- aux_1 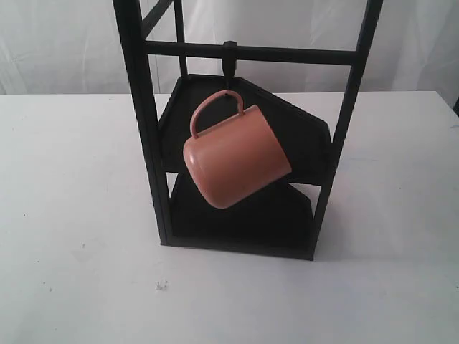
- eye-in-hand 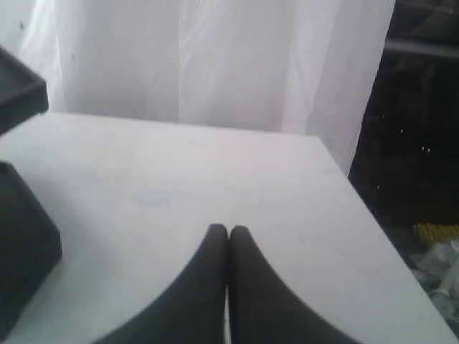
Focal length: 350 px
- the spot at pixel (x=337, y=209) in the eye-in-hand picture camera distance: 18.2 inches
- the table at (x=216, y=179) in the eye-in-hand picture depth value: 20.1 inches
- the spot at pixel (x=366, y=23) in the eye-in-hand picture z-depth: 25.6 inches
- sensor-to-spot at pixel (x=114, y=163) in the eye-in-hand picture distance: 21.0 inches
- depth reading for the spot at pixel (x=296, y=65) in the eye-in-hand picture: 26.8 inches
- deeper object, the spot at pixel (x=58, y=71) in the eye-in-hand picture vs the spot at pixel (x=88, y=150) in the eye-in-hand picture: the spot at pixel (x=58, y=71) in the eye-in-hand picture
